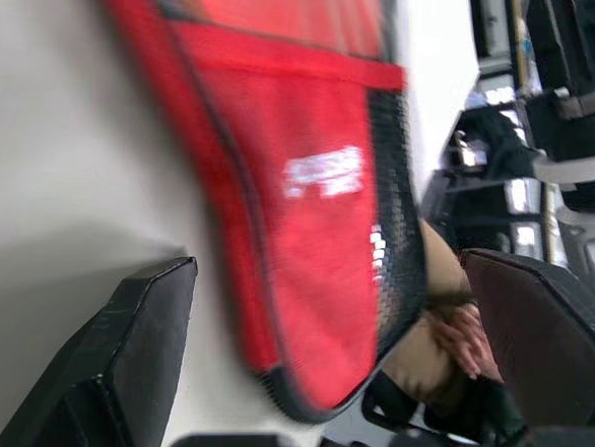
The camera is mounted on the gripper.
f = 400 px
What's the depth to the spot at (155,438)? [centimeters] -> 7.1
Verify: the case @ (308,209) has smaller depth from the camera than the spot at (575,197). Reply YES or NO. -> YES
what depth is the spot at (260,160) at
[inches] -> 4.3
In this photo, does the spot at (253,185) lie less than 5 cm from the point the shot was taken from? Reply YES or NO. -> NO
